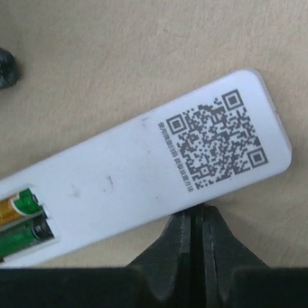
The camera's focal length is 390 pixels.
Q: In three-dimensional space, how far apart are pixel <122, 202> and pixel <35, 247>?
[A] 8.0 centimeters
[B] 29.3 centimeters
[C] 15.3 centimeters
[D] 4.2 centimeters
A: [D] 4.2 centimeters
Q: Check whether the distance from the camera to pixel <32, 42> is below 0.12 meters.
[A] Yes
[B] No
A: [B] No
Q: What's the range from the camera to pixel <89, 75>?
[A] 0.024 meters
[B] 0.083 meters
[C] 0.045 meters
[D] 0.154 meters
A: [D] 0.154 meters
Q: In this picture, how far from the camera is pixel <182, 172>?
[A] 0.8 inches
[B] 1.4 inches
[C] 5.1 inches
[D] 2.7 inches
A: [C] 5.1 inches
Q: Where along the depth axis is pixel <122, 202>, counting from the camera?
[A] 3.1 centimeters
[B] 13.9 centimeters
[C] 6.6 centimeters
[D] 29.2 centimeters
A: [B] 13.9 centimeters
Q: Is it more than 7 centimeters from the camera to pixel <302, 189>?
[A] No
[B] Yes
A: [B] Yes
